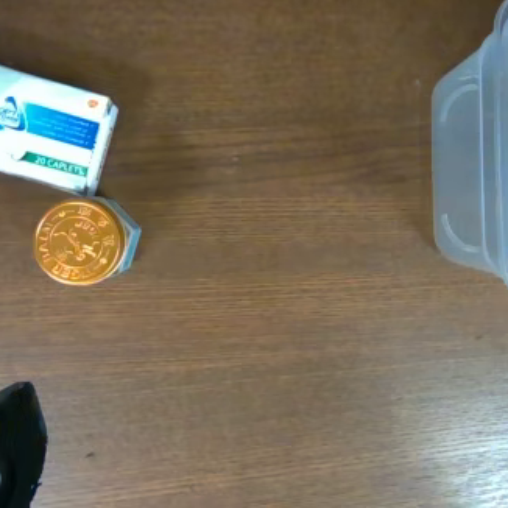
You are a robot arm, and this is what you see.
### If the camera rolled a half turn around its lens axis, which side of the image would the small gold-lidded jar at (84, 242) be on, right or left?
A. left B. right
B

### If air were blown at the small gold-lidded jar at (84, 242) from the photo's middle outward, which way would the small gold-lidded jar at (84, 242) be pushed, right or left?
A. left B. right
A

